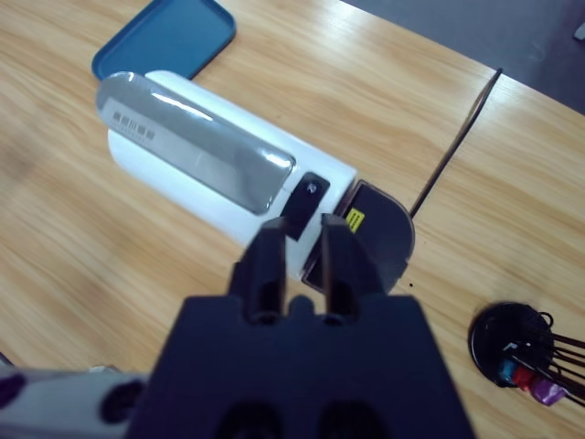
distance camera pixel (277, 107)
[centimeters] The depth is 43.2 cm.
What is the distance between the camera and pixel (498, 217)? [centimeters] 38.5 cm or so.
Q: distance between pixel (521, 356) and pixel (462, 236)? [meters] 0.163 m
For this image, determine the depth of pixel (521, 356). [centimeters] 32.9 cm.
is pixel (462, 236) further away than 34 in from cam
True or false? false
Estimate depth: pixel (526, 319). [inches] Looks like 14.0 in.
